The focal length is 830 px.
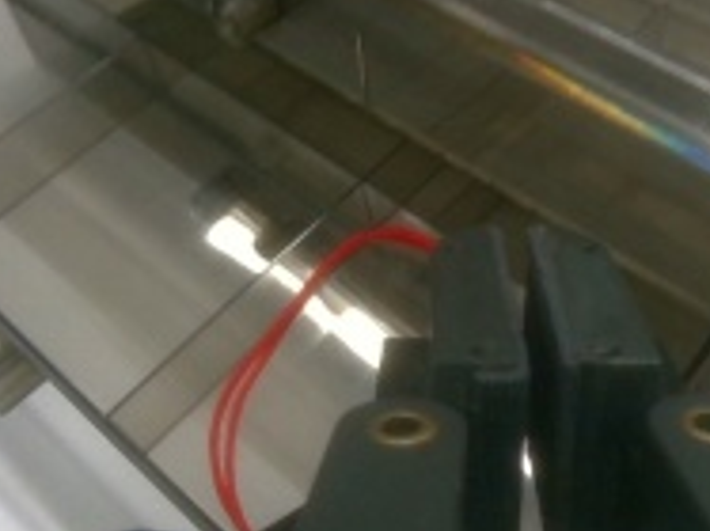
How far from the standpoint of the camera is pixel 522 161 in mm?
113

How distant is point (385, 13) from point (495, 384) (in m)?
0.074

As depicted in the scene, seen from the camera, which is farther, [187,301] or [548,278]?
[187,301]

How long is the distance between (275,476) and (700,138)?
0.127 m

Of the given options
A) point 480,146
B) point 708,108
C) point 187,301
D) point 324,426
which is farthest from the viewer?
point 187,301

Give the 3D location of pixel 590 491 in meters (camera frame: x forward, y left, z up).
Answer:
(0.076, -0.022, -0.021)

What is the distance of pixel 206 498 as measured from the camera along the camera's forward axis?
0.618 ft

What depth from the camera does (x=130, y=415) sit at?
0.662 ft

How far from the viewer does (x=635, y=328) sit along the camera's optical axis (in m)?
0.077

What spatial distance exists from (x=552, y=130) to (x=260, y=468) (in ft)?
0.365

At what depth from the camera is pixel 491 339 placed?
8.0 cm

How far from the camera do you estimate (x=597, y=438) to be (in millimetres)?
74

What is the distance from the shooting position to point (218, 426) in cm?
19.8

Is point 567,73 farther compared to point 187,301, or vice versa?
point 187,301

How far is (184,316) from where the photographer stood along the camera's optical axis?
0.216 meters

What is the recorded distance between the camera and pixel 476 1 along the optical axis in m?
0.115

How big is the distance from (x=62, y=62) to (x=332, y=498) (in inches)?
9.03

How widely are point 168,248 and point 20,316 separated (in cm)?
4.0

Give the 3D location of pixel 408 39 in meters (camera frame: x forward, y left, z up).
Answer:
(0.128, -0.009, 0.035)

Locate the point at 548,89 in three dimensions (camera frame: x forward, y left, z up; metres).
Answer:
(0.111, -0.027, 0.024)

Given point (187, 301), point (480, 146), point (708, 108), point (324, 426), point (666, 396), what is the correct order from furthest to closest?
point (187, 301) → point (324, 426) → point (480, 146) → point (708, 108) → point (666, 396)

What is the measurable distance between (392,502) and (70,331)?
0.172m

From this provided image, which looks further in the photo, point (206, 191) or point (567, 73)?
point (206, 191)
